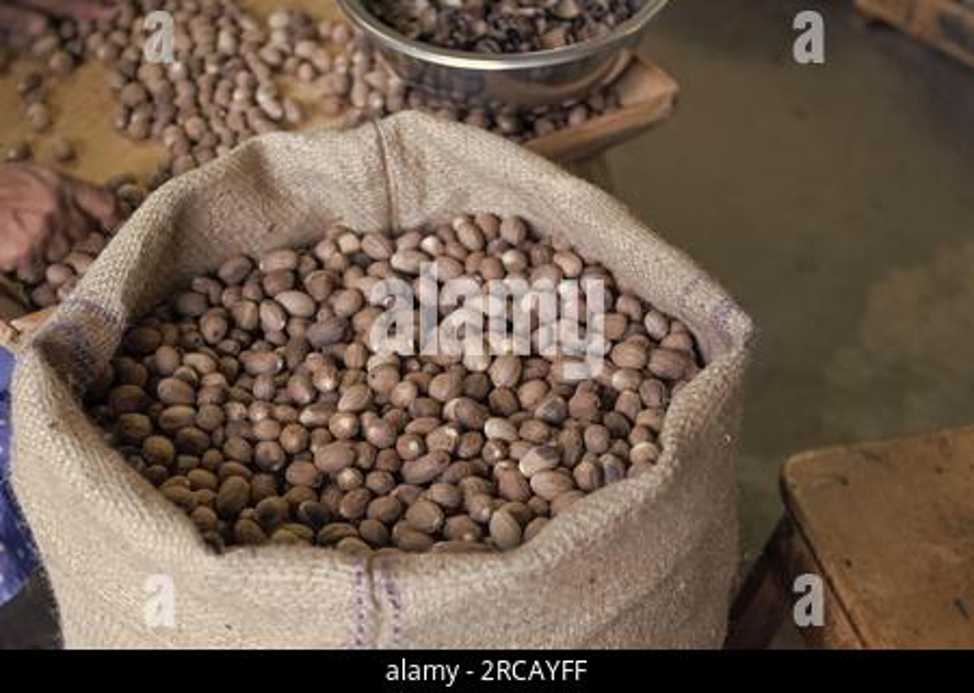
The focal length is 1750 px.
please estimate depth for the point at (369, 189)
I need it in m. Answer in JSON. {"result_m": 1.40}
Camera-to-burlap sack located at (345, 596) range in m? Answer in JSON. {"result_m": 1.09}
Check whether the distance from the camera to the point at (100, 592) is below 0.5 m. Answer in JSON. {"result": false}
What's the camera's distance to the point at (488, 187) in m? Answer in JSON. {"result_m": 1.40}
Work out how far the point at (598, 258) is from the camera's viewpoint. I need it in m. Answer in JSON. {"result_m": 1.37}
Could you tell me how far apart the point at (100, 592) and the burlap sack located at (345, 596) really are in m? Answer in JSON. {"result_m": 0.18}
